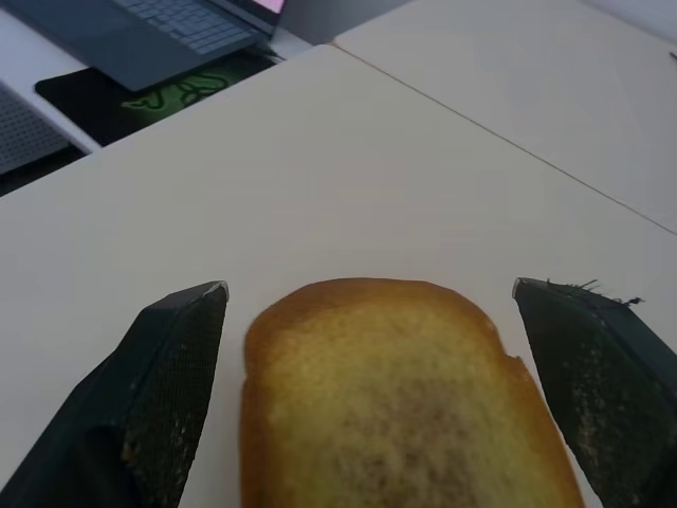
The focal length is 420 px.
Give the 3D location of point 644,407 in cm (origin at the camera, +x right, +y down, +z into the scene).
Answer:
(4.6, 2.2, 6.1)

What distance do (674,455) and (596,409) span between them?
0.050 feet

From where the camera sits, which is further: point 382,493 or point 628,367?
point 382,493

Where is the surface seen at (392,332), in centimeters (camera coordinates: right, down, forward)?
(1.4, 1.9, 10.7)

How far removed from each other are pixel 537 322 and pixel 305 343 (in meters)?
0.054

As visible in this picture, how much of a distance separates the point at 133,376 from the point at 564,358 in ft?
0.253

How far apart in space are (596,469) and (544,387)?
0.020 metres

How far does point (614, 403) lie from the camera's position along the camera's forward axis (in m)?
0.067

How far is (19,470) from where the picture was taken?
2.11 inches

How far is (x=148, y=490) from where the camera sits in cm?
6.1

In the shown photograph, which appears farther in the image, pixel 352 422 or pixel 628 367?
pixel 352 422

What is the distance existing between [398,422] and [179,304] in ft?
0.178

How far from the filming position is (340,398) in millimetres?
96

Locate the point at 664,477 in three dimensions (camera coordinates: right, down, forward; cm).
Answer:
(4.6, 3.1, 5.8)

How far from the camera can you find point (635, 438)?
2.47 inches

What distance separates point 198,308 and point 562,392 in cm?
7.4

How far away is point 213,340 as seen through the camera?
91mm

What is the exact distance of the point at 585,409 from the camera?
0.074 m

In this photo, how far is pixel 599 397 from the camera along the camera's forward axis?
7.0 centimetres

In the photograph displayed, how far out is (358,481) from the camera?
8.6cm

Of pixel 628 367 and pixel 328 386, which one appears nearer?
pixel 628 367
